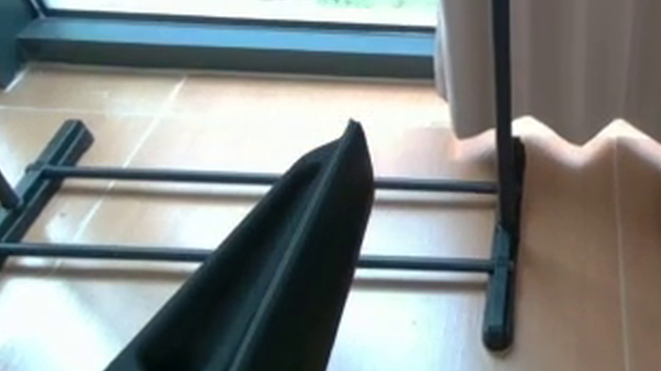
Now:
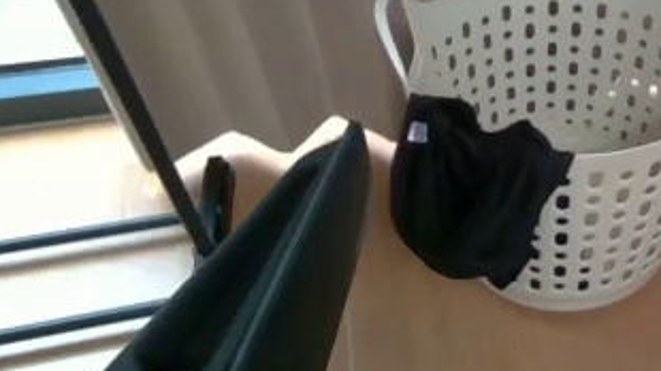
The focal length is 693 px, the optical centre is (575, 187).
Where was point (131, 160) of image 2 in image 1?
[440, 126]
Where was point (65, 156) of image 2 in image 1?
[385, 113]
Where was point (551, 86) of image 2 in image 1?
out of view
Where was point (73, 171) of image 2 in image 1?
[391, 127]
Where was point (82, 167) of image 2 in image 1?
[398, 125]
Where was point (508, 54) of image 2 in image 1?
out of view
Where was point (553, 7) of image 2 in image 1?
out of view
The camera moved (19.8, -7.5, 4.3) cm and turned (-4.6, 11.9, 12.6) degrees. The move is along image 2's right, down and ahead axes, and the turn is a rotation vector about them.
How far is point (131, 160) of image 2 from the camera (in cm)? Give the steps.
Same point in image 1: (440, 126)
Lens distortion: too large to triangulate
Depth by eye ≈ 109.9 cm
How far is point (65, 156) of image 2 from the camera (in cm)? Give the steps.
Same point in image 1: (385, 113)
Lens distortion: too large to triangulate
Depth by eye ≈ 109.8 cm
